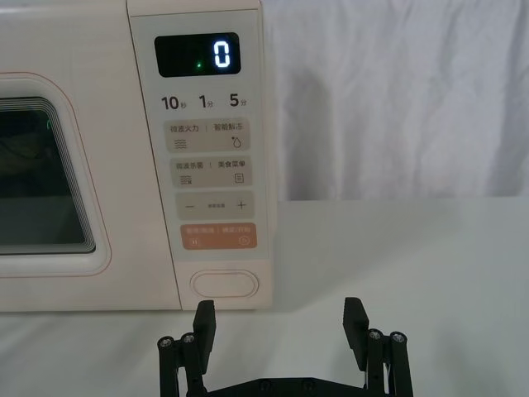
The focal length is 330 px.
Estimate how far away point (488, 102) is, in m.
0.524
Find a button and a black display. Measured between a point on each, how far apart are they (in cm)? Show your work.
Button: at (208, 283), depth: about 27.3 cm
Black display: at (212, 54), depth: about 20.1 cm
Difference in the image plane: about 16.1 cm
Depth difference = 27.3 - 20.1 = 7.2 cm
Distance = sqrt(difference in the image plane^2 + depth difference^2) = sqrt(16.1^2 + 7.2^2) = 17.6 cm
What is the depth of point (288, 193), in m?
0.602
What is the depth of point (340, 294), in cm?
31.8
